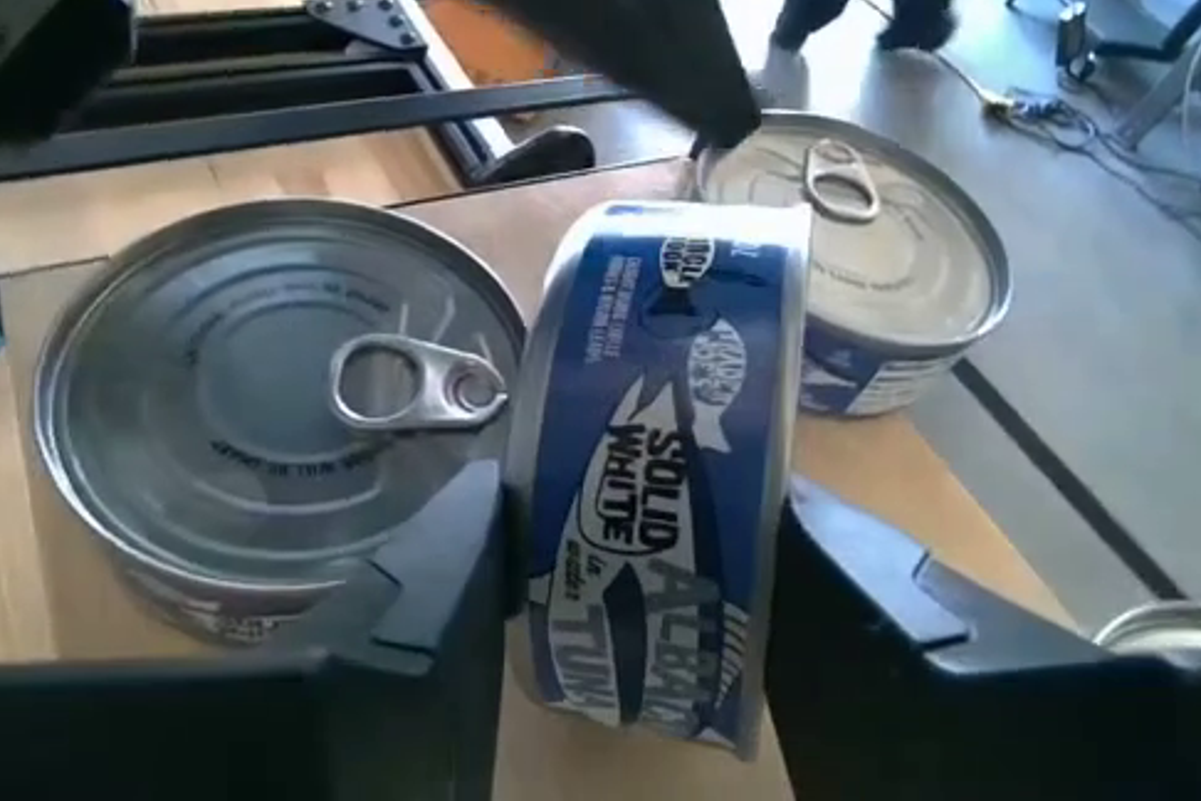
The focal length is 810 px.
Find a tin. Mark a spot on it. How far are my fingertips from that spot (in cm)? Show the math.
Where the fingertips would meet: pixel (637, 495), depth ~ 10.9 cm
Tin: pixel (282, 354), depth ~ 14.2 cm
Ahead = object depth - fingertip depth = 14.2 - 10.9 = 3.3 cm
Right of the fingertips ~ -6.0 cm
Down from the fingertips ~ -1.9 cm
Total distance = sqrt(ahead**2 + right**2 + down**2) = sqrt(3.3**2 + (-6.0)**2 + (-1.9)**2) = 7.1 cm
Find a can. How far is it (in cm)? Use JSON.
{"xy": [908, 290], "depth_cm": 19.3}
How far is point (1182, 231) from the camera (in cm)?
232.4
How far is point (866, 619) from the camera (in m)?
0.07
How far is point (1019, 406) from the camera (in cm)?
172.0
